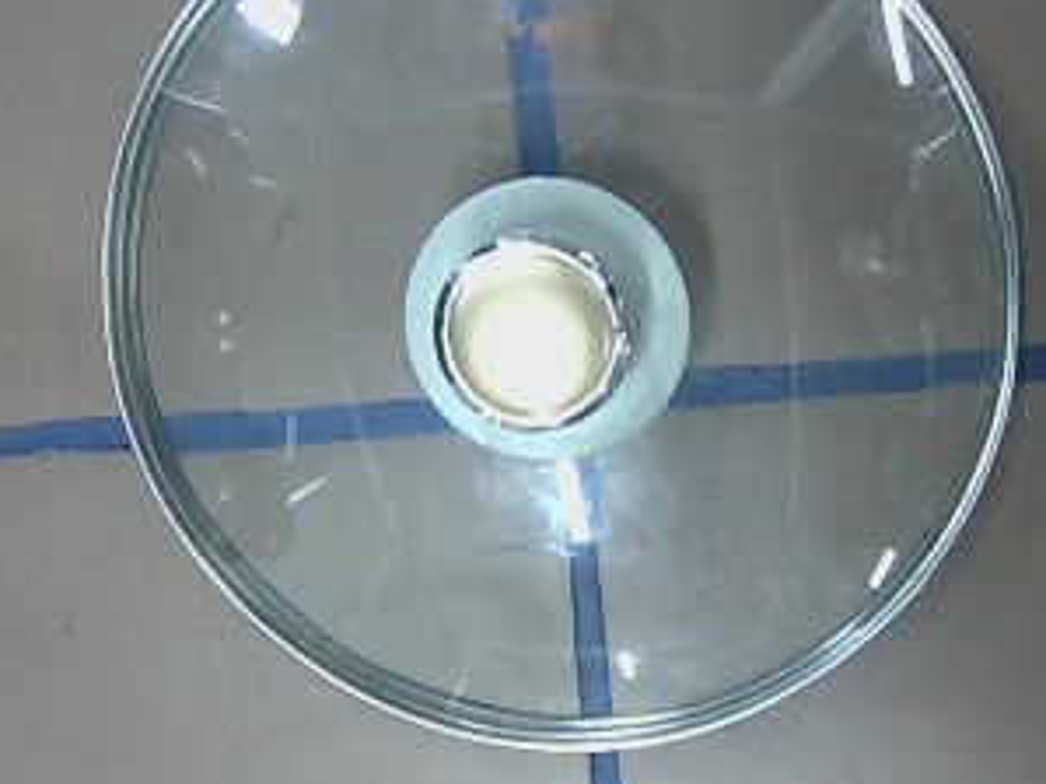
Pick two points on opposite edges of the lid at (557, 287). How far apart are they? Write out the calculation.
Physical span: about 23.6 cm
Opposite edges: (106, 287), (1016, 287)
Apparent span = 1016 - 106 = 910 px
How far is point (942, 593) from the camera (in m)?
0.449
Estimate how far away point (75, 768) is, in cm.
46.4
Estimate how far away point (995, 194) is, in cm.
41.8
